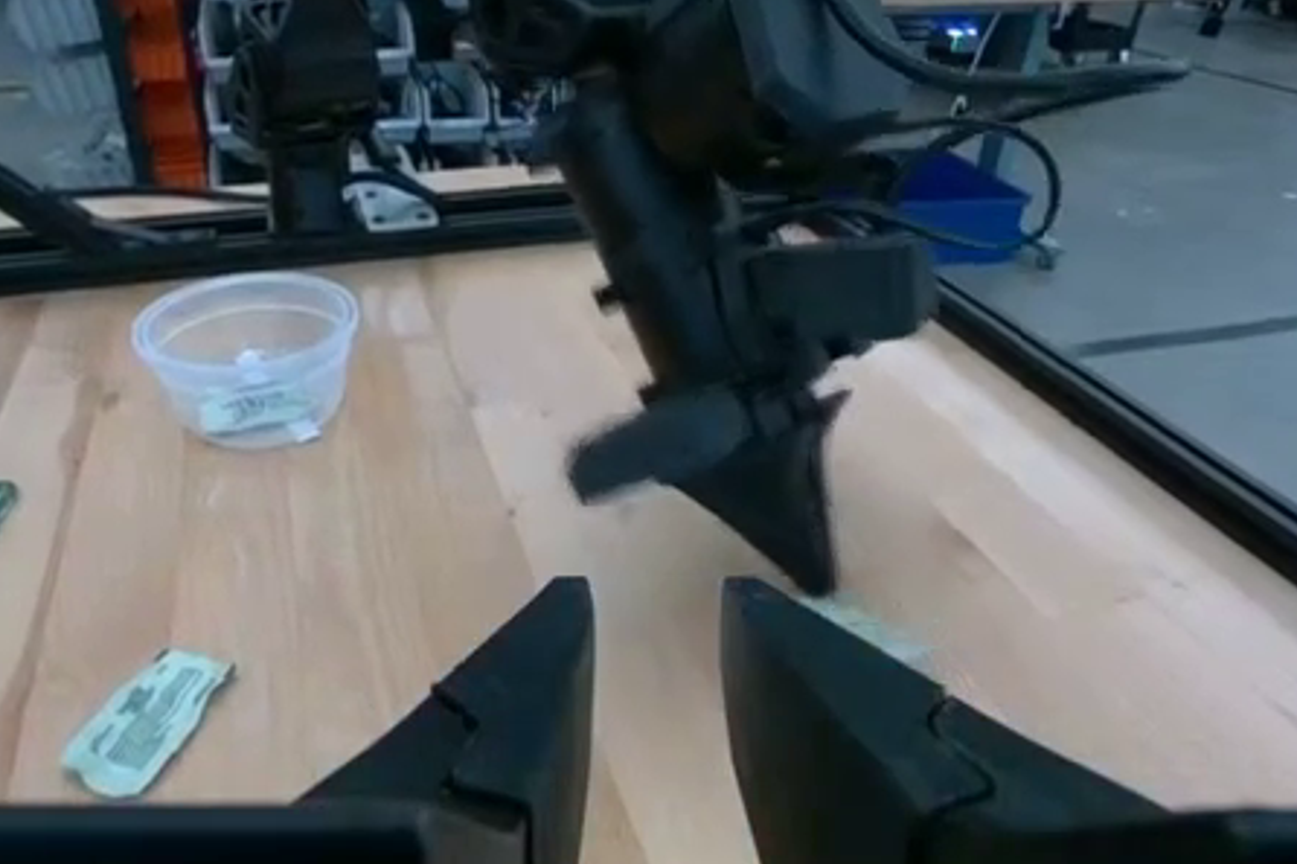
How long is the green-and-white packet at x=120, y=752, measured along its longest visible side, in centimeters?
5.5cm.

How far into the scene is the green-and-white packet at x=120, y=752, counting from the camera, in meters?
0.302m.

